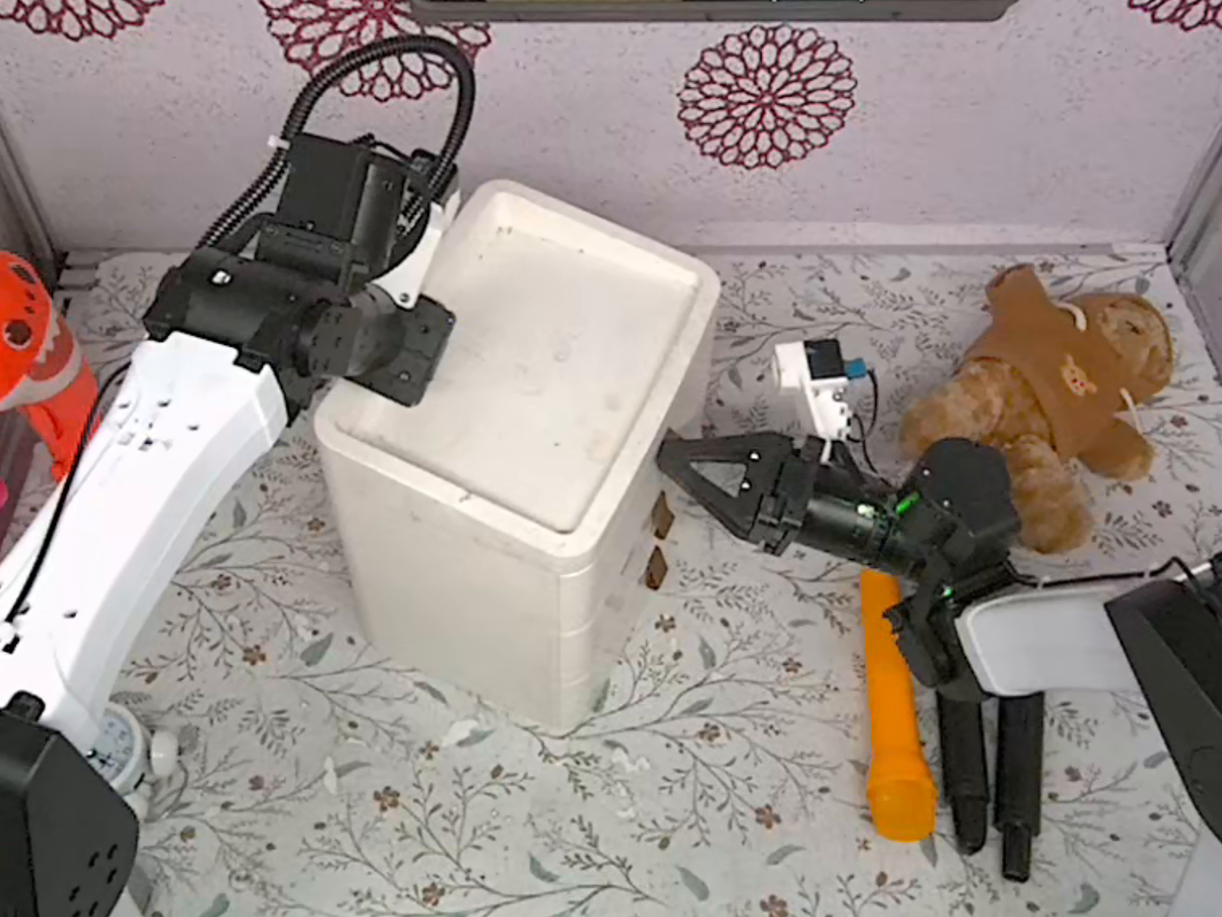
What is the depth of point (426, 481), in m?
0.745
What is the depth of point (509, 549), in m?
0.740
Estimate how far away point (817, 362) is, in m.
0.827
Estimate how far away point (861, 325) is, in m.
1.190
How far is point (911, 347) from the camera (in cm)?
116.9
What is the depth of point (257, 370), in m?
0.536
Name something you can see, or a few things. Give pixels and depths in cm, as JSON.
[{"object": "white plastic drawer cabinet", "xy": [502, 531], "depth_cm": 73.7}, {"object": "brown gingerbread plush toy", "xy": [1050, 386], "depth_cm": 102.4}]
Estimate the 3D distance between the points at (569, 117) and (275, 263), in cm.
59.7
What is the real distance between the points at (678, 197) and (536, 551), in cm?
60.3
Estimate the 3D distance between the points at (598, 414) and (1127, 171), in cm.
72.5
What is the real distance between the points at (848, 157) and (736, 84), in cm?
14.9
